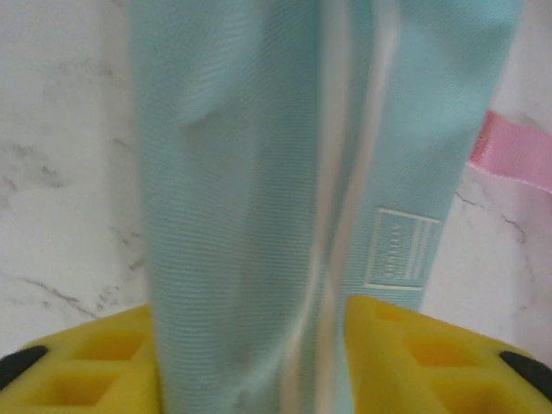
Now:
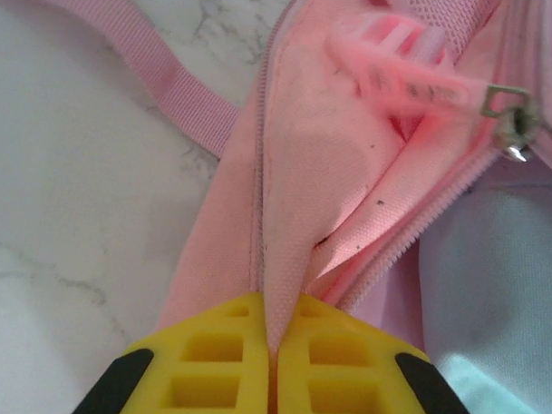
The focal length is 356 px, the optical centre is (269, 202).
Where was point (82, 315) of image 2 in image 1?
[510, 247]
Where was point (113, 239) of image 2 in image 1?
[539, 191]
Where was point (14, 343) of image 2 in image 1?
[470, 256]
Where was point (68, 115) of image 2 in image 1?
[528, 85]
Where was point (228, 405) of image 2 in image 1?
on the gripper
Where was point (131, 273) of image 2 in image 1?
[544, 223]
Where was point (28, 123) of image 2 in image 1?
[504, 90]
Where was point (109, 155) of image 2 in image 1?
[547, 121]
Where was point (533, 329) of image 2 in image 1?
out of view
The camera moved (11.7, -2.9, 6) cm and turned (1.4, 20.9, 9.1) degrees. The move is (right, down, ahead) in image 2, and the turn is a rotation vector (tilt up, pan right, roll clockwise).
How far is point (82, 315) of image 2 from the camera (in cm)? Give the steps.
Match in image 1: (510, 247)
Lens distortion: small
Without the rotation = (510, 247) rotated by (-1.4, -20.9, -9.1) degrees = (357, 225)
Disparity in x = 357 − 82 = 275 px
Pixels from centre = 357 − 269 = 88 px
Depth = (focal length × move right − pixels from centre × move ahead) ÷ disparity = (356 × 11.7 − 88 × 6) ÷ 275 = (4165.2 − 528) ÷ 275 = 3637.2 ÷ 275 = 13.2 cm
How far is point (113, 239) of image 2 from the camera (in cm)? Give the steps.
Match in image 1: (539, 191)
Lens distortion: small
Without the rotation = (539, 191) rotated by (-1.4, -20.9, -9.1) degrees = (370, 175)
Disparity in x = 370 − 113 = 257 px
Pixels from centre = 370 − 269 = 101 px
Depth = (focal length × move right − pixels from centre × move ahead) ÷ disparity = (356 × 11.7 − 101 × 6) ÷ 257 = (4165.2 − 606) ÷ 257 = 3559.2 ÷ 257 = 13.8 cm
